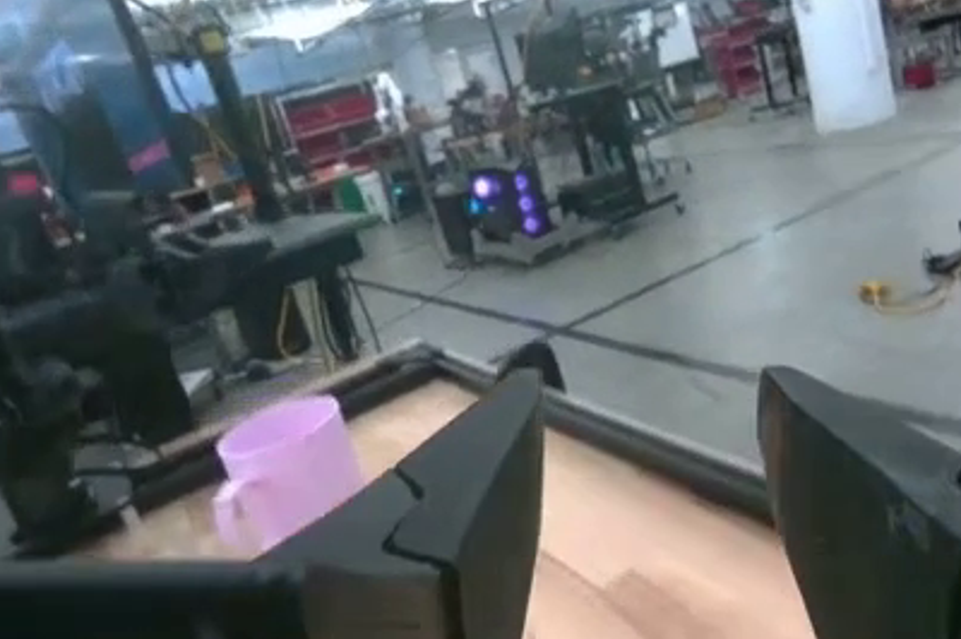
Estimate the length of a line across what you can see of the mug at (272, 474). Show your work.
Physical size ≈ 9.6 cm
Opposite edges: (213, 505), (348, 437)
Apparent size = √((348 − 213)² + (505 − 437)²) = 151 px
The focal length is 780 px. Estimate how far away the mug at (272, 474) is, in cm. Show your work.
Distance from the camera = focal length × physical size ÷ apparent size = 780 × 9.6 ÷ 151 = 49.6 cm
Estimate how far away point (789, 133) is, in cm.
637.6
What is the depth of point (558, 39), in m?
4.947
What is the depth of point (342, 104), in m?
5.566
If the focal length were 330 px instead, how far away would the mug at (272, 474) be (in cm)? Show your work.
Distance from the camera = focal length × physical size ÷ apparent size = 330 × 9.6 ÷ 151 = 21.0 cm
